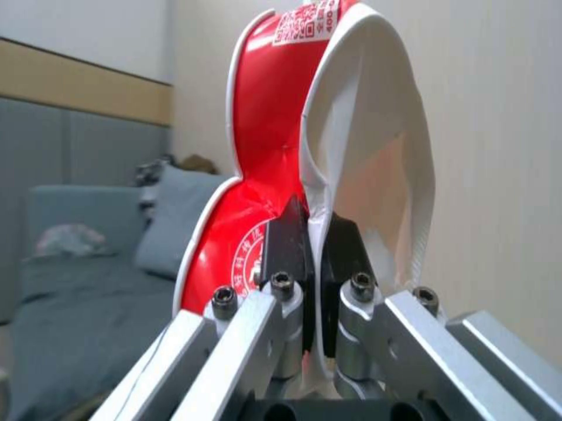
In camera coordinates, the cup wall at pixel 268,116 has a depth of 0.160 m.
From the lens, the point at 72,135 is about 1.605 m away.
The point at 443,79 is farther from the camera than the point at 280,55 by 0.520 m.
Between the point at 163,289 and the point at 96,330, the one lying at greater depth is the point at 163,289.
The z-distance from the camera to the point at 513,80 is 0.576 m.
